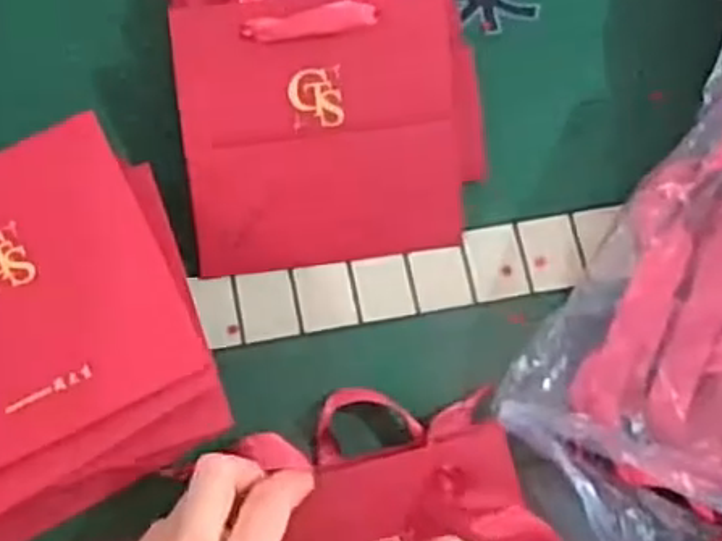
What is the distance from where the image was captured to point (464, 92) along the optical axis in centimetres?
48.0

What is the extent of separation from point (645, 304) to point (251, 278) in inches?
7.70

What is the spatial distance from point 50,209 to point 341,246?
154 millimetres

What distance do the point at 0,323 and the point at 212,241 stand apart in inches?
4.51

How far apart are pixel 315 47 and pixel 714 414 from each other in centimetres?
25.4

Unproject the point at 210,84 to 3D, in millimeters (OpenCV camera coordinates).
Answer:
(-77, -94, 451)

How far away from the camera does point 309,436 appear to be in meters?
0.474

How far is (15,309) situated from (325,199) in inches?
6.56

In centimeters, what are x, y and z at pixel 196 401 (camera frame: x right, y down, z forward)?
(-7.9, 6.0, 42.8)

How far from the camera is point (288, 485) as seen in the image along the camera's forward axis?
42.2cm

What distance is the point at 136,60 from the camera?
514mm

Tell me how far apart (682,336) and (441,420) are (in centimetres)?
12.0

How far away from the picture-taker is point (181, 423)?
428 millimetres

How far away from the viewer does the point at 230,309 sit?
482 millimetres

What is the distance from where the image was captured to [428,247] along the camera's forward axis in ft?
1.644

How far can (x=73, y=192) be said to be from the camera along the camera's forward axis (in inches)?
16.93

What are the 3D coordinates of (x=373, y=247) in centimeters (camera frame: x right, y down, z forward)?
(0.4, -1.3, 49.7)

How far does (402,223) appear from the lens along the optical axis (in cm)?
49.5
